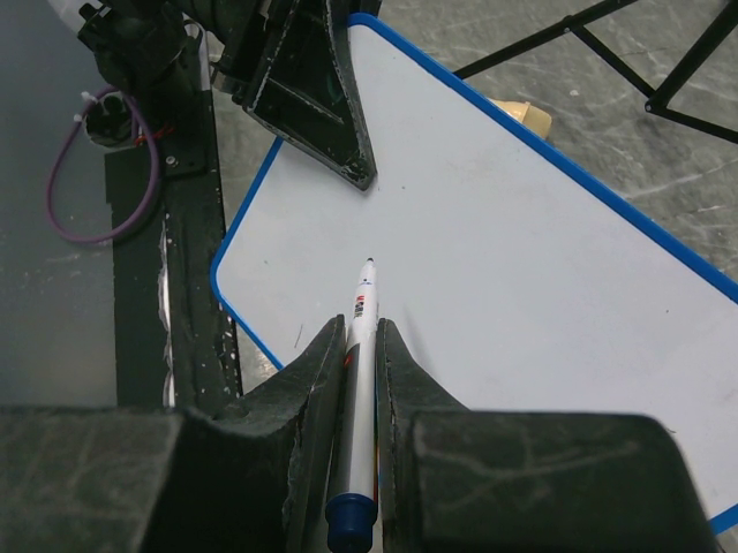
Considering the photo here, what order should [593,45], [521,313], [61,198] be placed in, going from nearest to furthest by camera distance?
[521,313] < [593,45] < [61,198]

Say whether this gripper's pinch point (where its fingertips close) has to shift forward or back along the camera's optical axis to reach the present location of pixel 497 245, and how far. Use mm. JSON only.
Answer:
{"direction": "forward", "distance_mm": 74}

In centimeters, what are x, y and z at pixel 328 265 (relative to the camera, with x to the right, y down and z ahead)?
(-3.0, -0.5, 27.4)

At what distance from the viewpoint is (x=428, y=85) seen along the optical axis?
23.0 cm

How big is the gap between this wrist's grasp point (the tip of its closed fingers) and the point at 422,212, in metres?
0.108

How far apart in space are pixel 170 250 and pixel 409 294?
0.336 metres

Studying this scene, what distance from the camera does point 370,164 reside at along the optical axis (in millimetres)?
245

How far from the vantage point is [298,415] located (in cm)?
7.5

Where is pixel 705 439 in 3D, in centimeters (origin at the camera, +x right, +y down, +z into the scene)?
(14.0, 7.1, 19.2)

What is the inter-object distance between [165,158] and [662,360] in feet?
1.678

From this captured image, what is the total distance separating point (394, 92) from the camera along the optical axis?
9.41 inches

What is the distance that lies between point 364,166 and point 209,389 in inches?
11.81

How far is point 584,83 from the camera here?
21.71 inches

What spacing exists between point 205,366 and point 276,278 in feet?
0.659

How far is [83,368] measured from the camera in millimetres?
443

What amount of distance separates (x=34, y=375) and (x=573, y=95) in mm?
667

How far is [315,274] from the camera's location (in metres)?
0.279

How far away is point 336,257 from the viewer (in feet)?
0.886

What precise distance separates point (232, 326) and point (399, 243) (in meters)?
0.271

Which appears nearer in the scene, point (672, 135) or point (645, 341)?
point (645, 341)

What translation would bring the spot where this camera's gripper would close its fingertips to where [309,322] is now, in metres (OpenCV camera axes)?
(-0.037, 0.012, 0.136)

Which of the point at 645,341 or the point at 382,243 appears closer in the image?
the point at 645,341

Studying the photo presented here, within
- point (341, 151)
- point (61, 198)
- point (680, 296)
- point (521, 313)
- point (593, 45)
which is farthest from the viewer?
point (61, 198)

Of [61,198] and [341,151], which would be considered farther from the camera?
[61,198]

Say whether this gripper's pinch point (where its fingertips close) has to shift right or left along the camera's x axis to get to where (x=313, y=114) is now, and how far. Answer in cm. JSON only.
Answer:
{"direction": "left", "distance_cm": 3.1}

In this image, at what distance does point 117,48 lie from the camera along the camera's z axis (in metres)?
0.406

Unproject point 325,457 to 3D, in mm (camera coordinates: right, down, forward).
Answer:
(-10, 36, 87)
